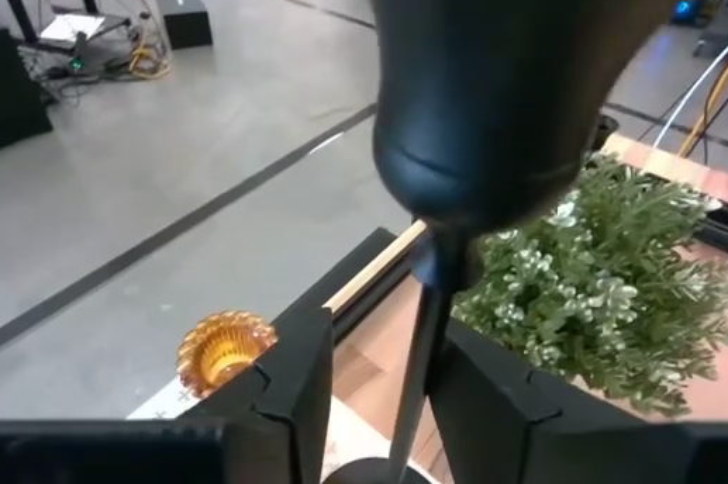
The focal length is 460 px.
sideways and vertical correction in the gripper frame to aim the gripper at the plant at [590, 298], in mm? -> Move the gripper 130 millimetres to the right and 57 millimetres down.
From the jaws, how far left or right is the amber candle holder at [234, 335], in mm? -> Maybe 50 millimetres to the left.
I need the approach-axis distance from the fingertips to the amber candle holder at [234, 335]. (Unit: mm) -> 57 millimetres or so.
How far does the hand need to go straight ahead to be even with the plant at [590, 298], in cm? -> About 13.0 centimetres.
